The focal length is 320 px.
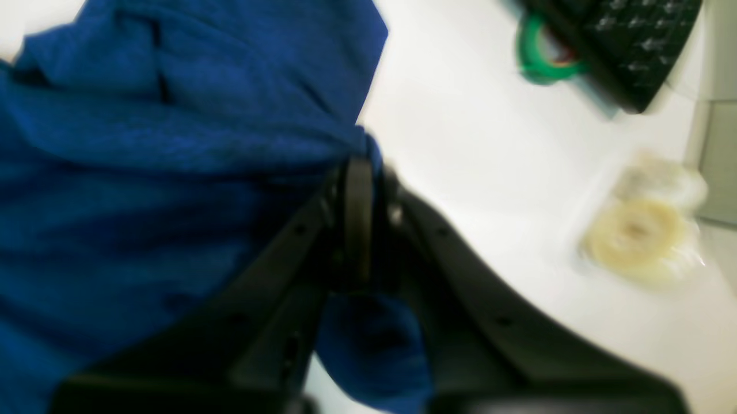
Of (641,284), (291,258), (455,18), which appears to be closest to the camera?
(291,258)

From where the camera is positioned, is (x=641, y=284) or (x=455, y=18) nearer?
(x=455, y=18)

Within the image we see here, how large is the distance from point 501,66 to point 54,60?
0.827 feet

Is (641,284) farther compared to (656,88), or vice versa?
(641,284)

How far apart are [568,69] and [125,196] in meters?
0.281

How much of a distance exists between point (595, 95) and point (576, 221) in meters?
0.101

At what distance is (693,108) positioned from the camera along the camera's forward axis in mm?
271

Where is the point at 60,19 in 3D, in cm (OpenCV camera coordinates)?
(-16.2, -9.9, 16.2)

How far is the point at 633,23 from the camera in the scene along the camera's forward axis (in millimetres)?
207

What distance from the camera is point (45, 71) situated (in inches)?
5.44

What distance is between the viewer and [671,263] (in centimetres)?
20.9

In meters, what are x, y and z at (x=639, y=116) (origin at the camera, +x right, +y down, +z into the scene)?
(0.225, -0.076, 0.260)

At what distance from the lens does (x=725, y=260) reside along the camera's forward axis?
0.315 m

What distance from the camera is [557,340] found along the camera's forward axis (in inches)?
2.07

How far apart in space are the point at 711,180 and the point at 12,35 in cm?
48.9

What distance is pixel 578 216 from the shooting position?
262 mm

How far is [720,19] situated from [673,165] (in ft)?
0.417

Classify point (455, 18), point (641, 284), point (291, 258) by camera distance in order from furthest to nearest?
point (641, 284)
point (455, 18)
point (291, 258)

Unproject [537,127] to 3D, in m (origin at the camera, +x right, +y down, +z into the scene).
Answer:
(0.128, -0.061, 0.240)

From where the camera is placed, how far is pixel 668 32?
21.5 centimetres

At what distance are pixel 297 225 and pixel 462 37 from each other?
19.5cm

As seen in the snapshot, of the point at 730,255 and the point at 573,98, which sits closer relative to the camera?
the point at 573,98

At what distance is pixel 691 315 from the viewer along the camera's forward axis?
1.035 ft
